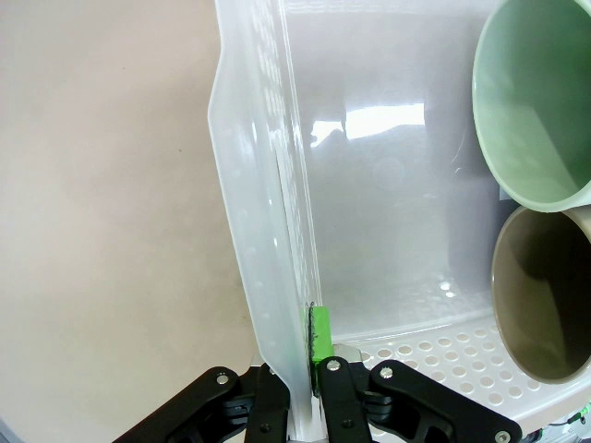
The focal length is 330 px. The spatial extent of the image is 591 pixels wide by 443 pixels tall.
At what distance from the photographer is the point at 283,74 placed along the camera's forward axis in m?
0.154

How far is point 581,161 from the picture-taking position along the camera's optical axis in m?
0.147

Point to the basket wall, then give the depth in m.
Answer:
(258, 231), 0.081 m

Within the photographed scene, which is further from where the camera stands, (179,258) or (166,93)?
(179,258)

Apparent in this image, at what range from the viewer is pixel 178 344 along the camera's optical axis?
0.636ft

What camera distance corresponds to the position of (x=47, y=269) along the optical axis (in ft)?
0.588

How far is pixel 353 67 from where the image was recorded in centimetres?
15.7

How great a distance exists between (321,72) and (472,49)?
0.089 meters

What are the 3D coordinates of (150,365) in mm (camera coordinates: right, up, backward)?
(-100, -96, -202)

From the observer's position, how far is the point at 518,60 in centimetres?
13.7

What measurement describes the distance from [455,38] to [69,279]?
27.4cm

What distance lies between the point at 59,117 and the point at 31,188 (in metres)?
0.051

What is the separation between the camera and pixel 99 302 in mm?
185

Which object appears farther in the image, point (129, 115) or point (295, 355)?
point (129, 115)

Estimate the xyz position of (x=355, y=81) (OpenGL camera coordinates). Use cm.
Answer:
(3.1, 7.5, -16.0)

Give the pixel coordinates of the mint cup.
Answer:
[526, 110]

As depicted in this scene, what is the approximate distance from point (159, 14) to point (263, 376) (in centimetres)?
16.2

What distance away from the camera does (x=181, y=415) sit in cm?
7.9

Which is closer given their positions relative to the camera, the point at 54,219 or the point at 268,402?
the point at 268,402
